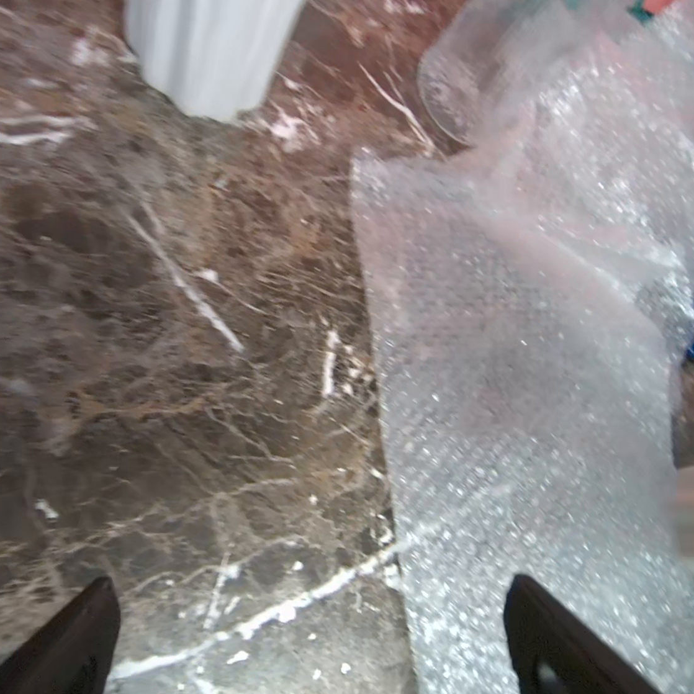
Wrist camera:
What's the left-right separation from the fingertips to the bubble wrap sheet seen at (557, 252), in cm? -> right: 21.5 cm
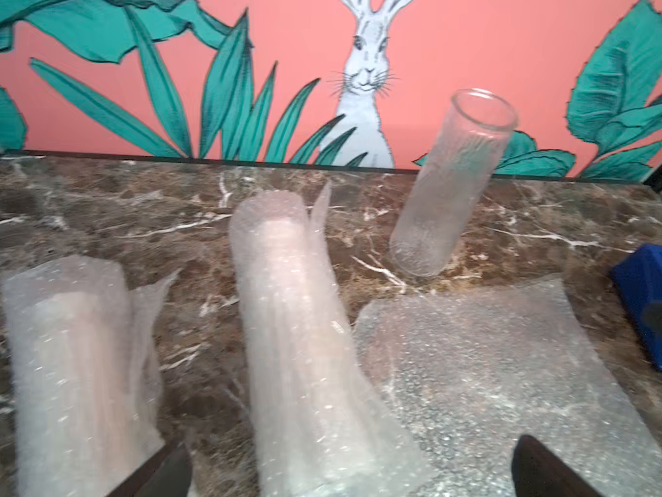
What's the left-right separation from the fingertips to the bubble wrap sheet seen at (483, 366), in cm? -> right: 15.2 cm
